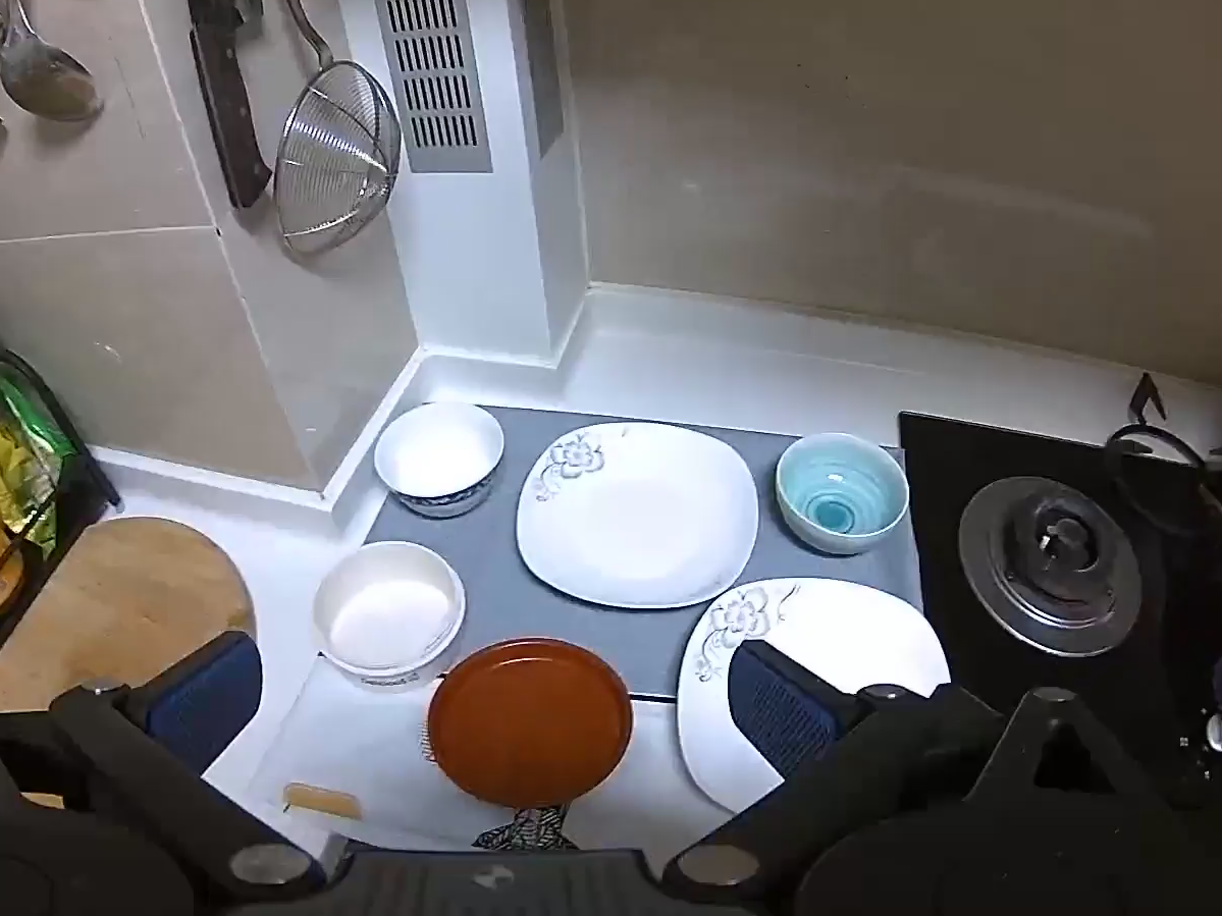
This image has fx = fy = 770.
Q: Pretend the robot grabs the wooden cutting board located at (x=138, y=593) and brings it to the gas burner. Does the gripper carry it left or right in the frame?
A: right
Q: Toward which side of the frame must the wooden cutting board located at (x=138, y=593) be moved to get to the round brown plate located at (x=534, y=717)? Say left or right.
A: right
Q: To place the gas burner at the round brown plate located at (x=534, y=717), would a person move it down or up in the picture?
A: down
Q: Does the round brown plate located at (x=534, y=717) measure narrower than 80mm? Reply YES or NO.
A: NO
